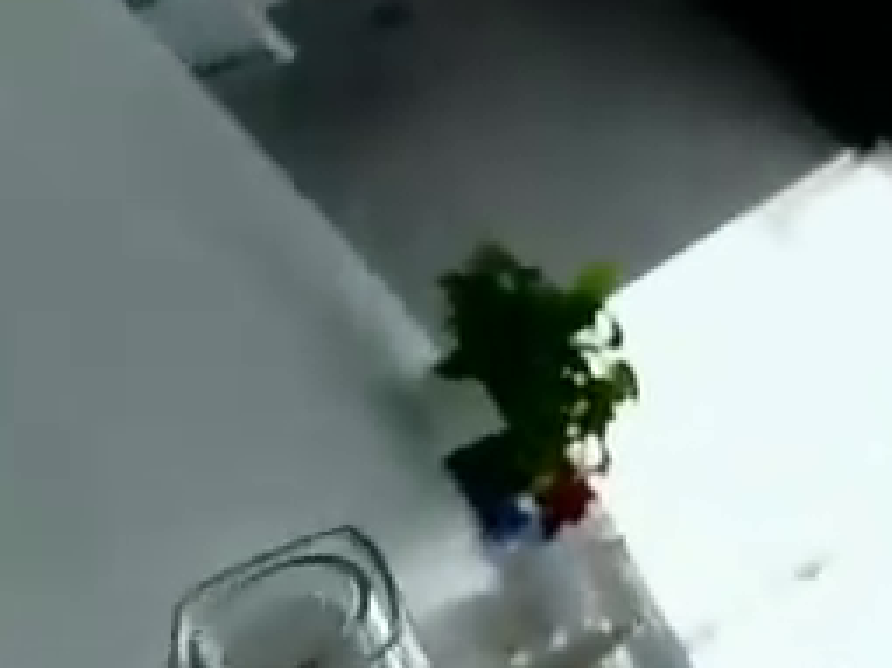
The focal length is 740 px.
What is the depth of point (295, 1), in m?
3.171
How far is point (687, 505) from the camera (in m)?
2.314
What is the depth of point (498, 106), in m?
2.799
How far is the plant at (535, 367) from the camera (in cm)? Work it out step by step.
True size ≈ 35.6 cm
Edges: (512, 258), (562, 487)
Size in pixels = √((562 − 512)² + (487 − 258)²) = 234 px
Distance from the camera = focal length × true size ÷ size in pixels = 740 × 35.6 ÷ 234 = 112.6 cm
